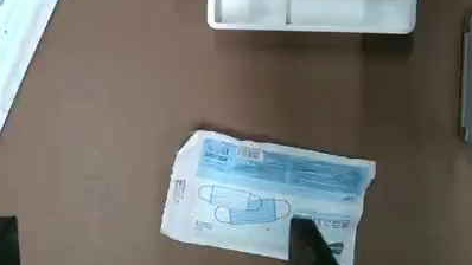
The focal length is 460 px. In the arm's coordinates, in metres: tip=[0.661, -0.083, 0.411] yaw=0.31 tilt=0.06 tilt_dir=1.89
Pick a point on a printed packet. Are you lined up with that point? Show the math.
Printed packet: pixel (273, 193)
Where the gripper would land: (180, 94)
Offset right in the picture ≈ 0.112 m
Offset up in the picture ≈ -0.121 m
Picture right, in the arm's axes = (cos(yaw), sin(yaw)) = (cos(0.31), sin(0.31)) = (0.952, 0.305)
Picture up, in the arm's axes = (-sin(yaw), cos(yaw)) = (-0.305, 0.952)
Move = offset right * picture right + offset up * picture up = 0.112 * (0.952, 0.305) + (-0.121) * (-0.305, 0.952) = (0.144, -0.081) m
Goal = tip + move = (0.661, -0.083) + (0.144, -0.081) = (0.805, -0.164) m
Length of the move = sqrt(0.144^2 + (-0.081)^2) = 0.165 m
Lined up (within 0.02 m)? 0.165 >= 0.02, so no
